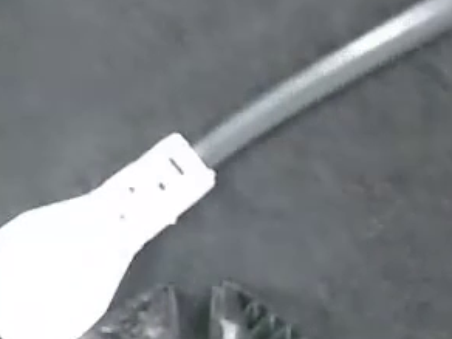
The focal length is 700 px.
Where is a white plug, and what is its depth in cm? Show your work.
Position in the image: (42, 279)
Edges: (17, 217), (97, 319)
Size in the image = sqrt((97 - 17)^2 + (319 - 217)^2) = 130 px
Real size: about 2.1 cm
Depth = focal length * real size / size in the image = 700 * 2.1 / 130 = 11.3 cm
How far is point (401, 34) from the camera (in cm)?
11.1
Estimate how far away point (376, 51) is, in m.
0.11
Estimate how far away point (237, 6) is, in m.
0.10
